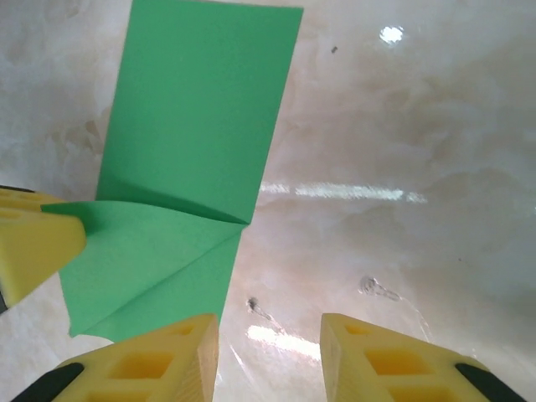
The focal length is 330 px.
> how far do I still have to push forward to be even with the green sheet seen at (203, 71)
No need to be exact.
10 centimetres.
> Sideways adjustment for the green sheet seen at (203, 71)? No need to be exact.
3 centimetres to the left.
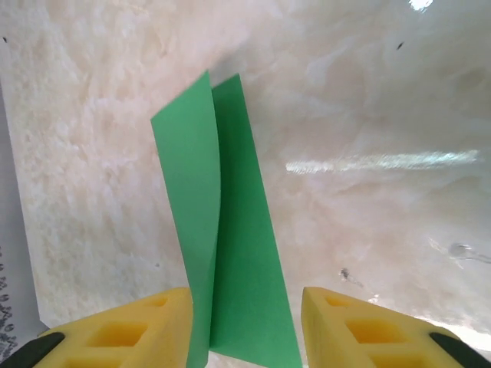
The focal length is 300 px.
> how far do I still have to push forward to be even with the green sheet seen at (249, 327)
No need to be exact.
7 centimetres.
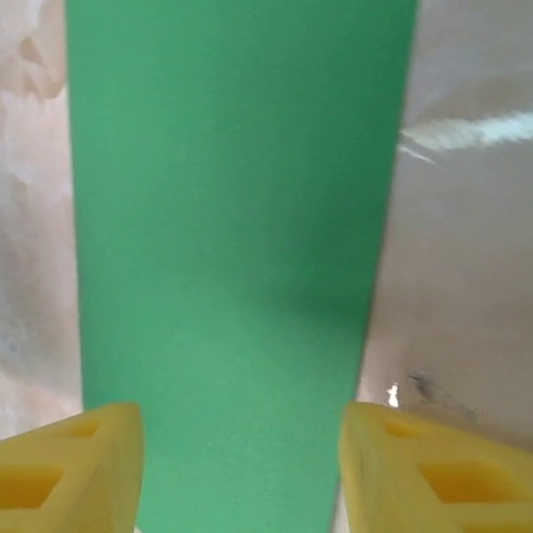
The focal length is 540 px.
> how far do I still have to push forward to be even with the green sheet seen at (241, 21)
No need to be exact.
4 centimetres.
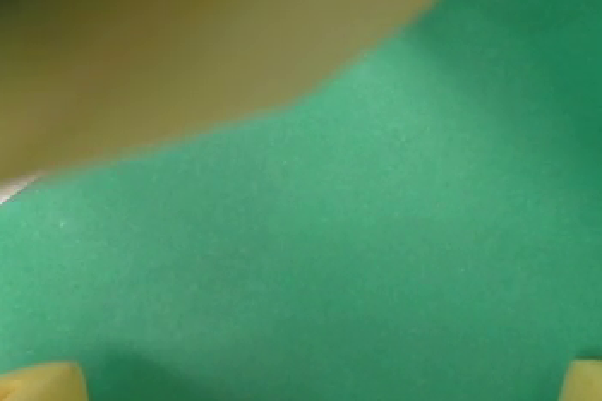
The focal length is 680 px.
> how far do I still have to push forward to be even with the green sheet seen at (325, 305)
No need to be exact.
1 centimetre.
